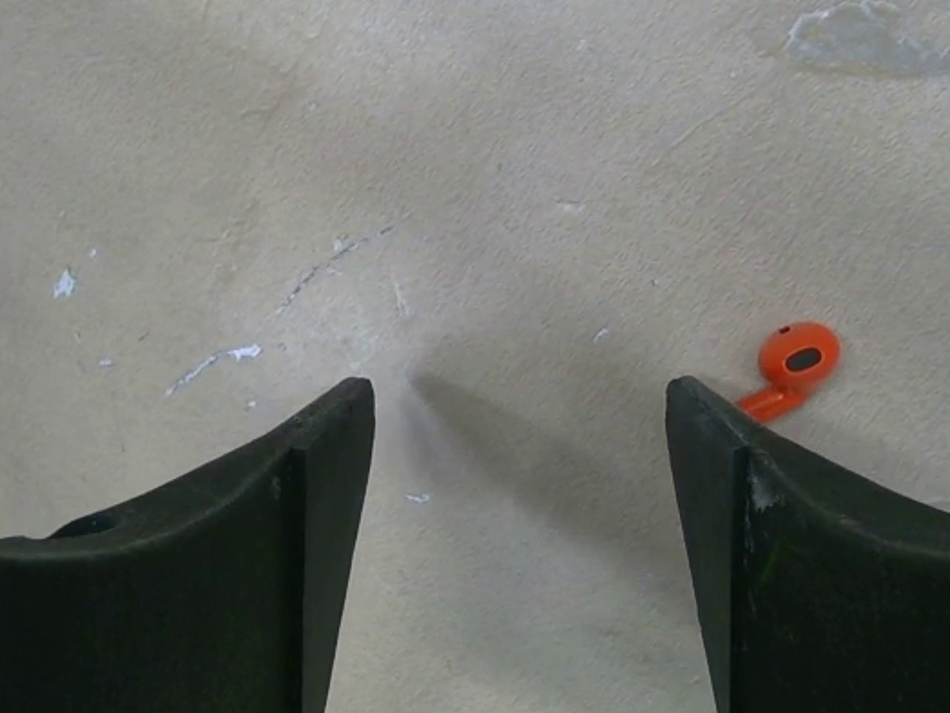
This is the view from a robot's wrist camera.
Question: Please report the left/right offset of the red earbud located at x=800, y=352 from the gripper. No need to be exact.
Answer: right 0.05 meters

